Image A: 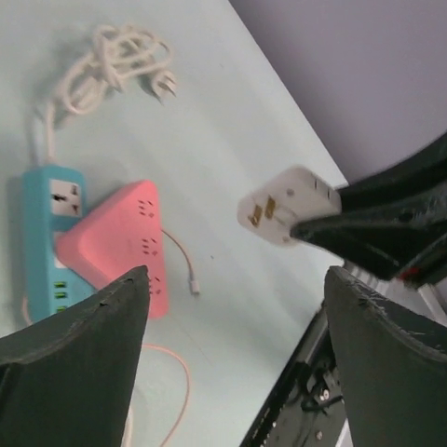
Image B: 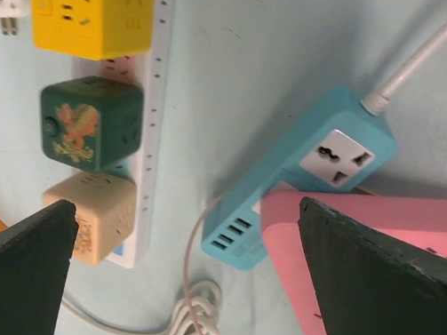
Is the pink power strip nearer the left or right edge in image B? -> Right
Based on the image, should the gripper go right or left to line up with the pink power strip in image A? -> Left
